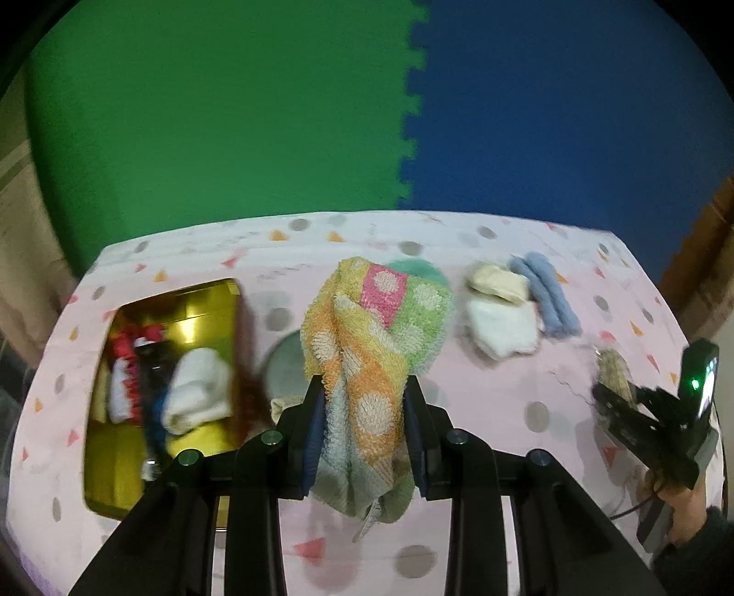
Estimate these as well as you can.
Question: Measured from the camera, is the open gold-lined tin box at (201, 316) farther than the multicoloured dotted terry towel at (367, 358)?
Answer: yes

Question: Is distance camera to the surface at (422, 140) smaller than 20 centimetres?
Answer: no

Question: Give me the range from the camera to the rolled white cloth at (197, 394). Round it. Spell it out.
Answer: eighteen centimetres

